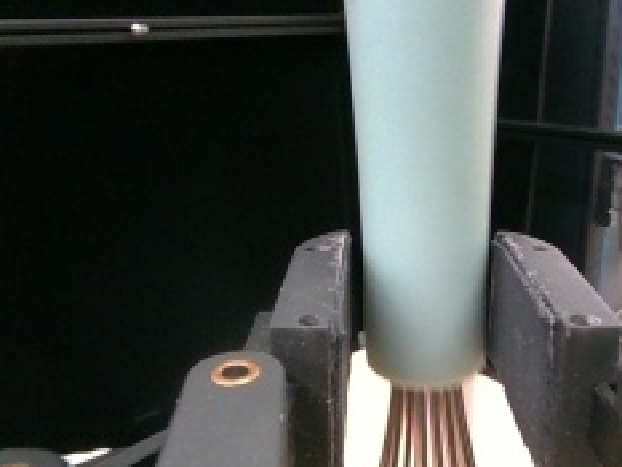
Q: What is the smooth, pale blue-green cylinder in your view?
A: It is the handle of a utensil that looks like a whisk.
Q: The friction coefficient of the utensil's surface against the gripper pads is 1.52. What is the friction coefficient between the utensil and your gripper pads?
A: 1.52
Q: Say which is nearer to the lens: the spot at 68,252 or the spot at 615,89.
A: spot at 68,252
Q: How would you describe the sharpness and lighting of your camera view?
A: Slightly soft, with a dark background
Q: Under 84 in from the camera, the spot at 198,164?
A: Yes
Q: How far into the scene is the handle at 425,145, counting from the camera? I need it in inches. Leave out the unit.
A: 3.4
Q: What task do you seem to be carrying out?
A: I seem to be gripping and holding up a kitchen utensil by its handle.
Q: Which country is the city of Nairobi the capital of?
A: Nairobi is the capital of Kenya.
